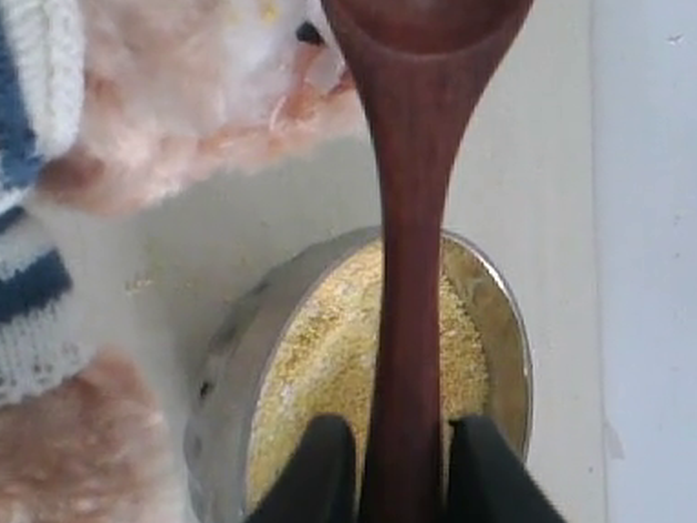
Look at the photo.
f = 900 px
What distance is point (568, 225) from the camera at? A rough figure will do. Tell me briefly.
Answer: Maybe 46 cm.
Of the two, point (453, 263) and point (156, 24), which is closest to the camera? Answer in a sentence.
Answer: That's point (156, 24).
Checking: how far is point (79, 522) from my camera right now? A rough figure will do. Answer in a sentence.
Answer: It's 16 cm away.
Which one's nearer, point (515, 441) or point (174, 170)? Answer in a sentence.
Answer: Point (174, 170) is closer to the camera.
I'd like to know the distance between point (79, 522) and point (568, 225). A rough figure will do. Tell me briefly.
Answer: Best guess: 35 cm.
